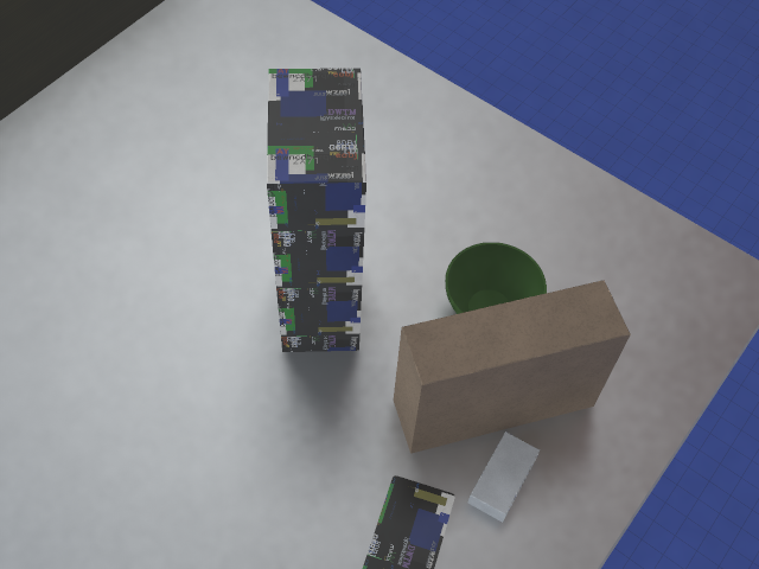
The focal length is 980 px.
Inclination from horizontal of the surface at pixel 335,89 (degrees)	0
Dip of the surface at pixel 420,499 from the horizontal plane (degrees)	0
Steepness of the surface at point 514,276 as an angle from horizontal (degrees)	55
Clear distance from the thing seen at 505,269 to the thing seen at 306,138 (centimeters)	8
